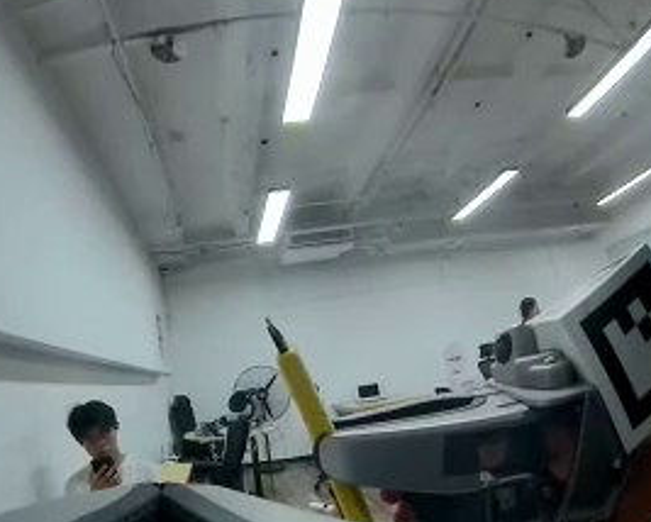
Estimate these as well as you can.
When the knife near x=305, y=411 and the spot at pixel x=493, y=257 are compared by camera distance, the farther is the spot at pixel x=493, y=257.
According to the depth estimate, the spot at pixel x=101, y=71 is 6 ft from the camera.
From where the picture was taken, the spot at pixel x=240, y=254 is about 18 ft away.
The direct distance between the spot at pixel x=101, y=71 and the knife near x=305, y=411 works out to 8 ft.
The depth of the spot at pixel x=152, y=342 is 12 ft.
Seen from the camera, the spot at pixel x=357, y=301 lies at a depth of 19 ft.
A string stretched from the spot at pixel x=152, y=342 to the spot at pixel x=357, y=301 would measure 10 ft.
